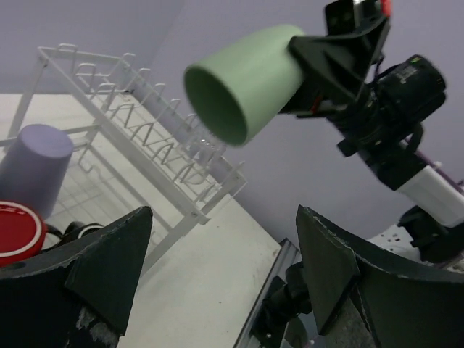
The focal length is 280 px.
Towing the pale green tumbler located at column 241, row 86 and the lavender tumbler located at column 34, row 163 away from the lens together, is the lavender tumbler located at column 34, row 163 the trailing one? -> no
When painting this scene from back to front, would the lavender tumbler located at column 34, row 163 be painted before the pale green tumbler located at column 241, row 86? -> yes
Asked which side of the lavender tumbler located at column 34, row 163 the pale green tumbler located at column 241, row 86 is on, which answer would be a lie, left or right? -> left
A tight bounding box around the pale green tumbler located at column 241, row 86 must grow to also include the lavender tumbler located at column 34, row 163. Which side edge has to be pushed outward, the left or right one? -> left
